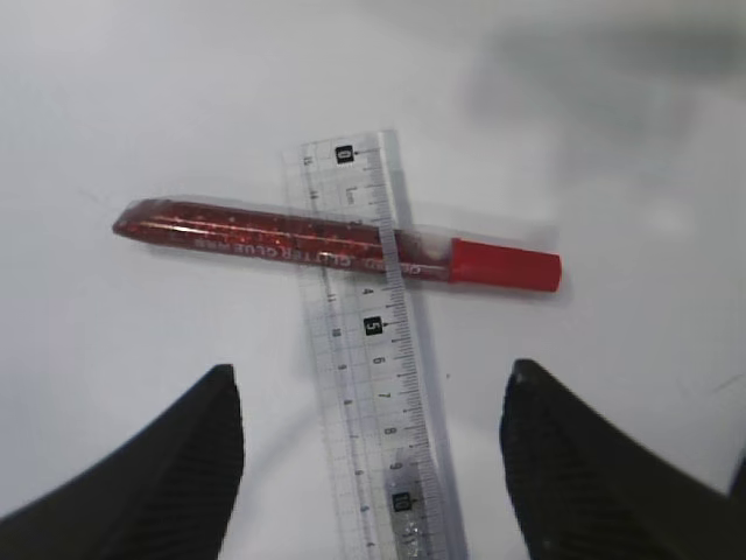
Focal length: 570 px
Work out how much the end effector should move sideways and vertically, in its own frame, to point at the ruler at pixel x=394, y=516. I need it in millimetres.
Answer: right: 8, down: 66
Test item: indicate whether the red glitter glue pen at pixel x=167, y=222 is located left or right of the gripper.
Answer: left
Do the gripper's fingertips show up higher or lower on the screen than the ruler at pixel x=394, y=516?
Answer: higher
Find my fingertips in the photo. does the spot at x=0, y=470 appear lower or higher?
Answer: lower
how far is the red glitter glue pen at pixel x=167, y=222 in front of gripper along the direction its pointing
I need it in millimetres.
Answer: 57
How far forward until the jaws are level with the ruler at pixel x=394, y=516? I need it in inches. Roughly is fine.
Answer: 1
